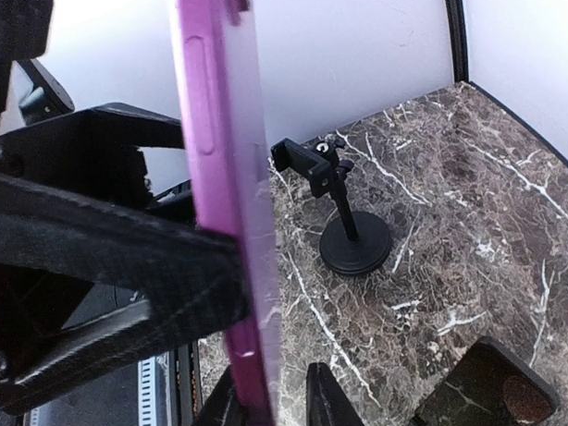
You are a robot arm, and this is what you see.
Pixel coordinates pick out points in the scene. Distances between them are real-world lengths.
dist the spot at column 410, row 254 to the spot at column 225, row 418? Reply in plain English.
Straight-line distance, the spot at column 410, row 254 to the spot at column 225, row 418: 420 millimeters.
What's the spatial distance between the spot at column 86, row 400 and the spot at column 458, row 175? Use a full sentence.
distance from the spot at column 86, row 400 to the spot at column 458, row 175 is roughly 795 millimeters
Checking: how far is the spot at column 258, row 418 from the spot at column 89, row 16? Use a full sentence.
In the real scene, the spot at column 258, row 418 and the spot at column 89, row 16 are separated by 662 millimeters, point to point.
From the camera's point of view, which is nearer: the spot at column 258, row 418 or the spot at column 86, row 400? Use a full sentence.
Measured from the camera, the closer of the spot at column 258, row 418 and the spot at column 86, row 400 is the spot at column 258, row 418.
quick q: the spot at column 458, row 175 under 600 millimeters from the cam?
Yes
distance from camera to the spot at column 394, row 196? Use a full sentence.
The distance from the camera to the spot at column 394, row 196 is 511 millimeters.
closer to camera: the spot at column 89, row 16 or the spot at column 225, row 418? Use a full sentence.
Checking the spot at column 89, row 16 against the spot at column 225, row 418, the one with less depth is the spot at column 225, row 418.
